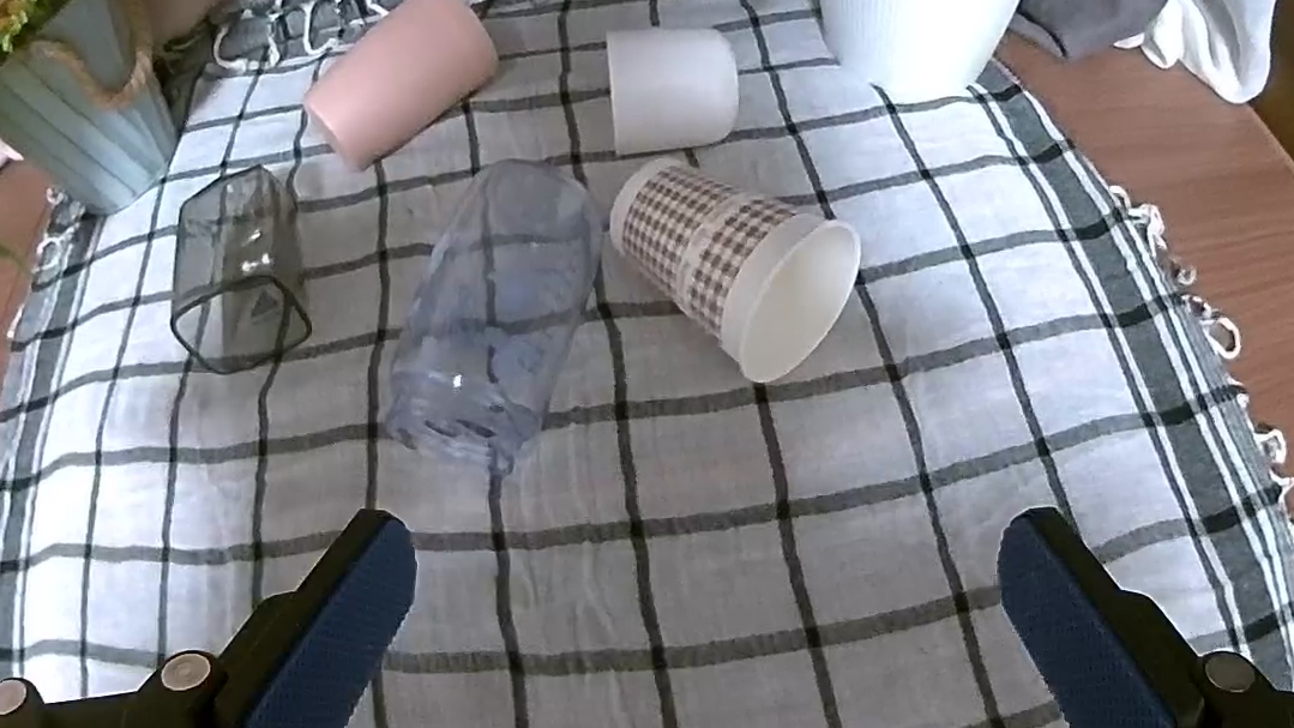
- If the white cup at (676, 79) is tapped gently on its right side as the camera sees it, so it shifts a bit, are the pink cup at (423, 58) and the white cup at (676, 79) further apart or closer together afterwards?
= closer together
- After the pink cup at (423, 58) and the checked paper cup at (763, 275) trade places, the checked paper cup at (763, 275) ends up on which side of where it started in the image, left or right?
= left
